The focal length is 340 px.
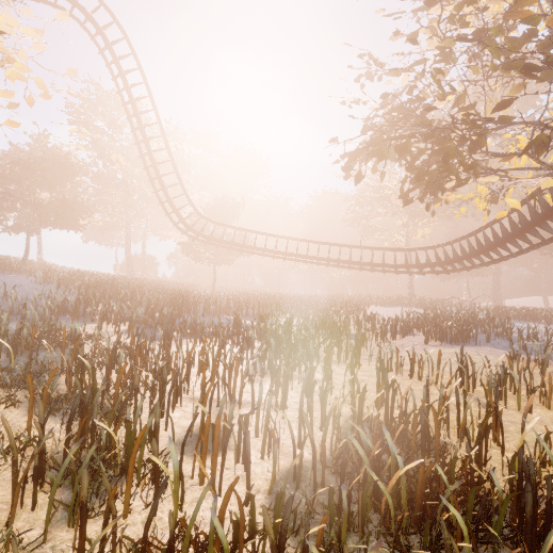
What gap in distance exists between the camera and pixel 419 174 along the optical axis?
10.8m

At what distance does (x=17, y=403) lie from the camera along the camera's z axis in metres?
7.77

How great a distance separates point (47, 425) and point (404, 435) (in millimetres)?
6612

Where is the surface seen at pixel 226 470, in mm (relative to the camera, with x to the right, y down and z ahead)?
(-758, 3003, 5586)

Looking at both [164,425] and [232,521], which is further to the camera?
[164,425]

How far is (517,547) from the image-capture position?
4102mm

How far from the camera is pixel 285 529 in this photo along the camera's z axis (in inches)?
123

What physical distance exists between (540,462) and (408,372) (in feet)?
19.7

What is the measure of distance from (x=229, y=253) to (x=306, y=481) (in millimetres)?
33784

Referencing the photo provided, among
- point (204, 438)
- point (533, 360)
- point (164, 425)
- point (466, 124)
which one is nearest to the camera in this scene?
point (204, 438)

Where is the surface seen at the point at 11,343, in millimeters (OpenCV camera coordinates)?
(-7936, 1964, 10892)

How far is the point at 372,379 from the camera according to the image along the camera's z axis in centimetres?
1057

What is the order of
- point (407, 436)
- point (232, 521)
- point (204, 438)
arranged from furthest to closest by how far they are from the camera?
1. point (407, 436)
2. point (204, 438)
3. point (232, 521)

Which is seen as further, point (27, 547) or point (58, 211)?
point (58, 211)

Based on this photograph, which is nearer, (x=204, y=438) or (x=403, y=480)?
(x=403, y=480)

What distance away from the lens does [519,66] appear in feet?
27.8

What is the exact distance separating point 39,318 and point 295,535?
1528 cm

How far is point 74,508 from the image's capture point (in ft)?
14.7

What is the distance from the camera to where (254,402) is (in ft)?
25.3

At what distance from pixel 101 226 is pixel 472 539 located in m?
59.4

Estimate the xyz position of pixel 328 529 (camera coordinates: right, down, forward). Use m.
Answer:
(0.67, 3.11, 4.40)

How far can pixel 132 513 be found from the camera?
4595mm

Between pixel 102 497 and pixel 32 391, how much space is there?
102 inches
